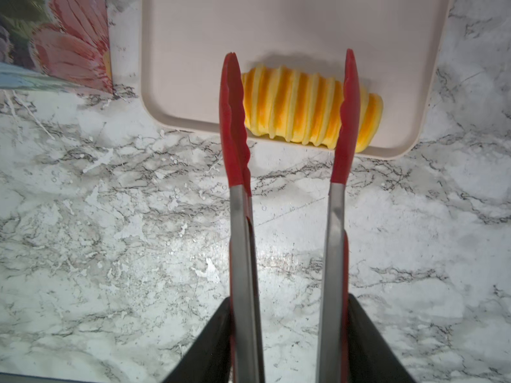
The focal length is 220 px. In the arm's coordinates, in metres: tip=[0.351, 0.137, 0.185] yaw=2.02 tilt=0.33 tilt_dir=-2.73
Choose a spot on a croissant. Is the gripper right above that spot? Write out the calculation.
Croissant: pixel (291, 101)
Going straight down, the gripper lands at: (287, 210)
Error right in the image ≈ 0.004 m
Error up in the image ≈ 0.110 m
Image right, in the arm's axes = (cos(yaw), sin(yaw)) = (cos(2.02), sin(2.02)) = (-0.434, 0.901)
Image up, in the arm's axes = (-sin(yaw), cos(yaw)) = (-0.901, -0.434)
Move = error right * image right + error up * image up = 0.004 * (-0.434, 0.901) + 0.110 * (-0.901, -0.434) = (-0.101, -0.044) m
Goal = tip + move = (0.351, 0.137) + (-0.101, -0.044) = (0.250, 0.093) m
Distance to move = sqrt((-0.101)^2 + (-0.044)^2) = 0.110 m
Lined up (within 0.02 m)? 0.110 >= 0.02, so no
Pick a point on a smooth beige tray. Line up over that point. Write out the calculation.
Smooth beige tray: pixel (302, 34)
Going straight down, the gripper lands at: (287, 210)
Error right in the image ≈ 0.016 m
Error up in the image ≈ 0.183 m
Image right, in the arm's axes = (cos(yaw), sin(yaw)) = (cos(2.02), sin(2.02)) = (-0.434, 0.901)
Image up, in the arm's axes = (-sin(yaw), cos(yaw)) = (-0.901, -0.434)
Move = error right * image right + error up * image up = 0.016 * (-0.434, 0.901) + 0.183 * (-0.901, -0.434) = (-0.172, -0.065) m
Goal = tip + move = (0.351, 0.137) + (-0.172, -0.065) = (0.179, 0.072) m
Distance to move = sqrt((-0.172)^2 + (-0.065)^2) = 0.184 m
Lined up to begin with (within 0.02 m)? 0.184 >= 0.02, so no
